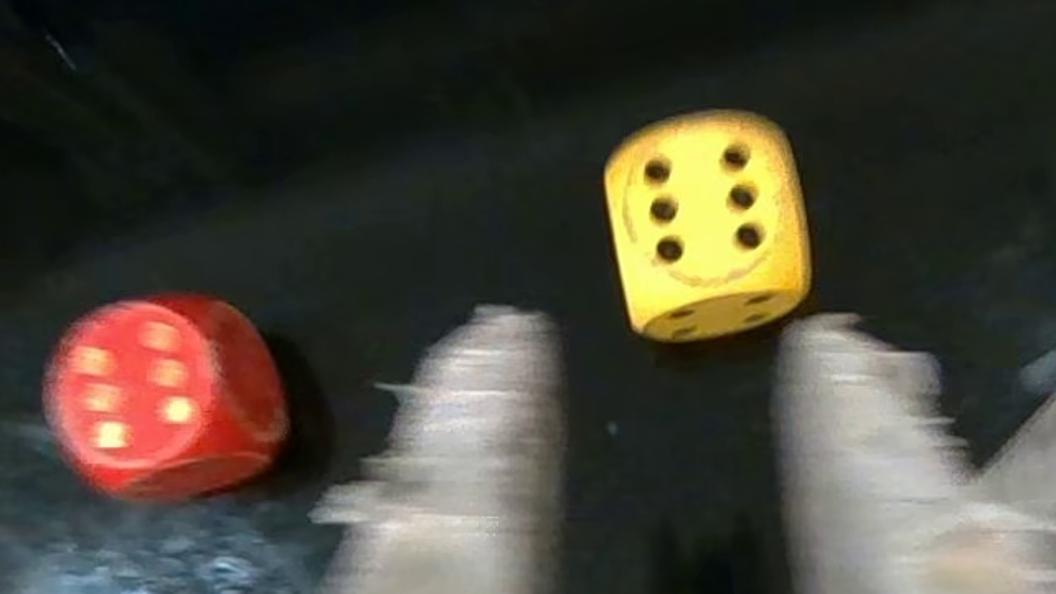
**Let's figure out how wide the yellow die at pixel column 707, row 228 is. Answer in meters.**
About 0.054 m

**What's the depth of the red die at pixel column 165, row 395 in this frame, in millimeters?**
About 304 mm

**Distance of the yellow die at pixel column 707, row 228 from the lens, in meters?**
About 0.293 m

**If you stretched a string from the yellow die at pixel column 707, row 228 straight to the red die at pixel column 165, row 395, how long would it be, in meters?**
About 0.161 m

